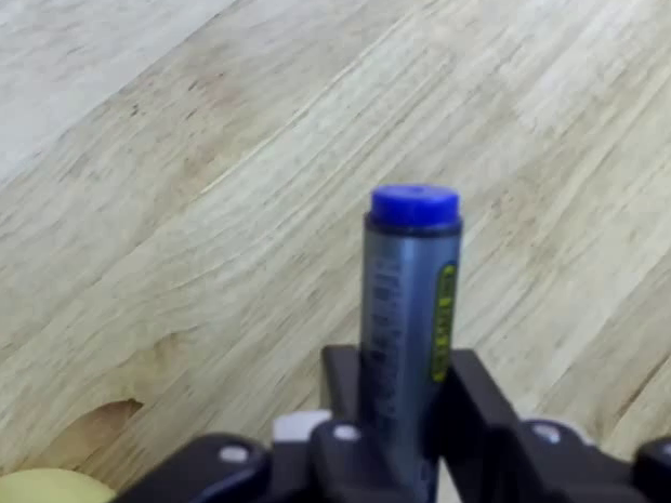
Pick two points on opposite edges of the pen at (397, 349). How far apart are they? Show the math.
True size ≈ 1.8 cm
Edge pixels: (359, 346), (450, 354)
Size in pixels = √((450 - 359)² + (354 - 346)²) = 91 px
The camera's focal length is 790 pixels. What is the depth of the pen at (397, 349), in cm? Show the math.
Depth = focal length × true size / size in pixels = 790 × 1.8 / 91 = 15.6 cm
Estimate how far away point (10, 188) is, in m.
0.298
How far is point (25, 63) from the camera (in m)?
0.298
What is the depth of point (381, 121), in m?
0.369
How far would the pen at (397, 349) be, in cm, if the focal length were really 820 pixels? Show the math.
Depth = focal length × true size / size in pixels = 820 × 1.8 / 91 = 16.2 cm
